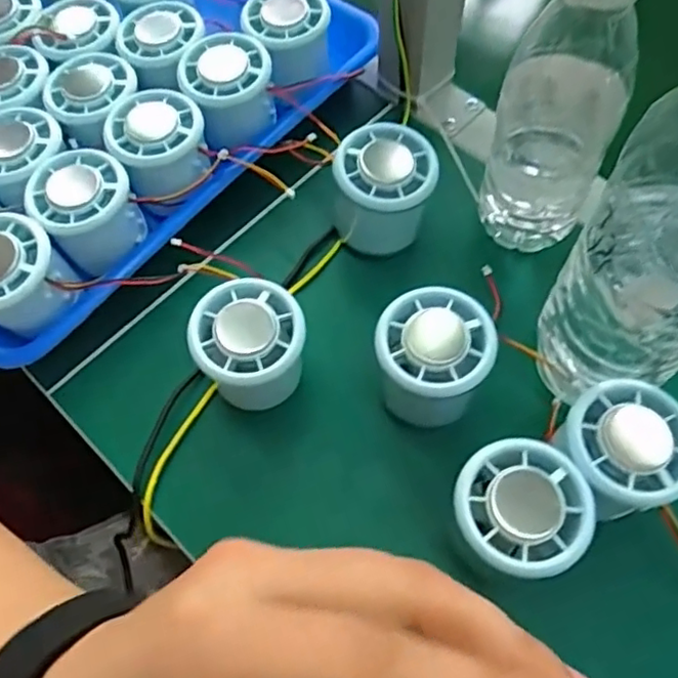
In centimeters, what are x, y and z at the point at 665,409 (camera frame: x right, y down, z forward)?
(14.6, 3.1, 28.6)

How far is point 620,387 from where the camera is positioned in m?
0.290

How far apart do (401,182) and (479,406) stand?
12.6cm

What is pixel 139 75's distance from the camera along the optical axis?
39.5cm

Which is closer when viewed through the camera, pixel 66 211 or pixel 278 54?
pixel 66 211

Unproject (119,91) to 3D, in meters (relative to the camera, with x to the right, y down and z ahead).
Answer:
(-0.132, -0.149, 0.385)

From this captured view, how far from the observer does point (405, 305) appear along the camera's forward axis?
312 mm

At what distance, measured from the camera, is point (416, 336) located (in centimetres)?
30.7

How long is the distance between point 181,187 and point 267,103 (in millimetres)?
76

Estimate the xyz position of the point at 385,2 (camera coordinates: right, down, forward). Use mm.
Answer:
(27, -198, 377)

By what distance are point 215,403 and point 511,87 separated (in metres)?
0.229

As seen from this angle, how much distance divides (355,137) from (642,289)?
0.183 m

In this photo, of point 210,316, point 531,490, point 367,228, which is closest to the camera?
point 531,490

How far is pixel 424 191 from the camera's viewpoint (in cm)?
34.4

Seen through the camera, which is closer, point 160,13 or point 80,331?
point 80,331

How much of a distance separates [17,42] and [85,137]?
3.33 inches

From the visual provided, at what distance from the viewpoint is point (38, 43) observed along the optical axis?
40.4cm

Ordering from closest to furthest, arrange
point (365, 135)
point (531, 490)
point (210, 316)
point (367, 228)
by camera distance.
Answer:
1. point (531, 490)
2. point (210, 316)
3. point (365, 135)
4. point (367, 228)

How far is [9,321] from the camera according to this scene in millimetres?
350

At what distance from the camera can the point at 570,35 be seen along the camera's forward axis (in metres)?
0.290

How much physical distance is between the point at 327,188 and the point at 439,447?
0.183 metres

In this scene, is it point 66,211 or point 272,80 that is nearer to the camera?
point 66,211

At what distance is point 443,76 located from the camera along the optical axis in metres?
0.430
